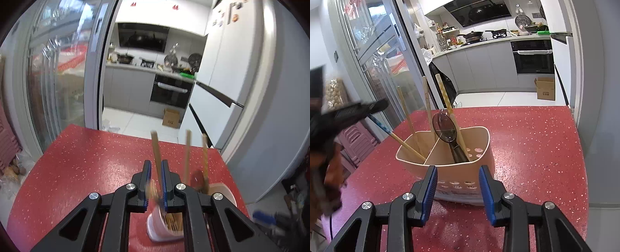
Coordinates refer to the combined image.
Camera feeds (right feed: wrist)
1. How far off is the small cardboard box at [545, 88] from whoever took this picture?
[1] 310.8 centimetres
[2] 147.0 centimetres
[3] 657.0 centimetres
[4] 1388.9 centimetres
2
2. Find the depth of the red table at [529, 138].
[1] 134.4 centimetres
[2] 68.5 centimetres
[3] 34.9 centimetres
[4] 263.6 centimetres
3
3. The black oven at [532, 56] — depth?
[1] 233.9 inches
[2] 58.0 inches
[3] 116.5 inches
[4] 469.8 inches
2
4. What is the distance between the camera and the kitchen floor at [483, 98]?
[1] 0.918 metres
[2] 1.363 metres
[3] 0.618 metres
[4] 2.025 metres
4
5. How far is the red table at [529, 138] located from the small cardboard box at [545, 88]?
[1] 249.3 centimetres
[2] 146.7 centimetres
2
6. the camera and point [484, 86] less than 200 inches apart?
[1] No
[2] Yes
2
